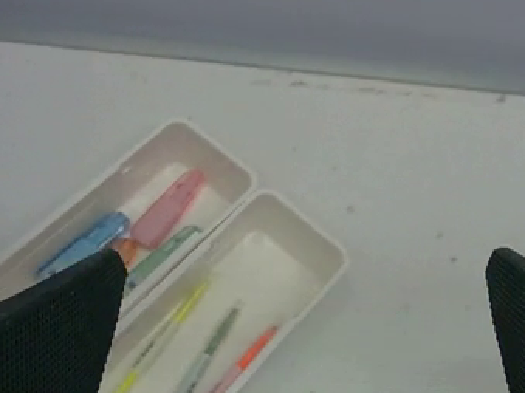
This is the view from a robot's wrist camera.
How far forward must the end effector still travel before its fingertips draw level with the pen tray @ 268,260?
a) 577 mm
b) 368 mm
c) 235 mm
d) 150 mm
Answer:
c
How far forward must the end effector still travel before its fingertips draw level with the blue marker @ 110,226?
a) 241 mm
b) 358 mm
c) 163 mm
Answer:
a
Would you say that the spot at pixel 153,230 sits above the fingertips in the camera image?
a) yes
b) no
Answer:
a
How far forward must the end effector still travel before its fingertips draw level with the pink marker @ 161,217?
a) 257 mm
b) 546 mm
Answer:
a
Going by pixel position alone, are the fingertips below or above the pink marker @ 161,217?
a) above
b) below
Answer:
b
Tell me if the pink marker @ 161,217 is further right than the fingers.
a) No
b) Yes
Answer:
a
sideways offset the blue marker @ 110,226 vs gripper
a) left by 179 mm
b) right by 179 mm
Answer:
a
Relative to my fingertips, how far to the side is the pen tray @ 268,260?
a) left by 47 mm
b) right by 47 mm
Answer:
a
